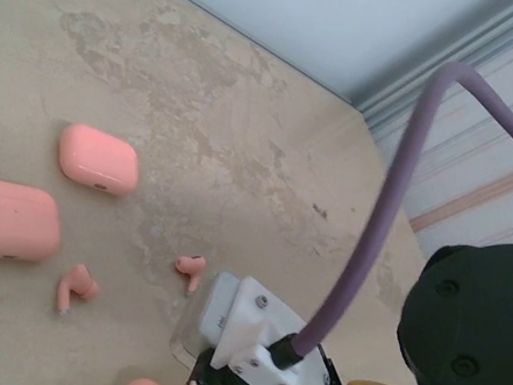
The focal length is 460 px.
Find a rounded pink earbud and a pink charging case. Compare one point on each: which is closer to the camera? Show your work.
Rounded pink earbud: pixel (80, 282), depth ≈ 26.9 cm
Pink charging case: pixel (0, 220), depth ≈ 24.1 cm
Compare the depths: 24.1 < 26.9
Closer: pink charging case
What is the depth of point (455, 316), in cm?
13.4
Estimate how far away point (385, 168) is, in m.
0.84
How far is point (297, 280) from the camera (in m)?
0.46
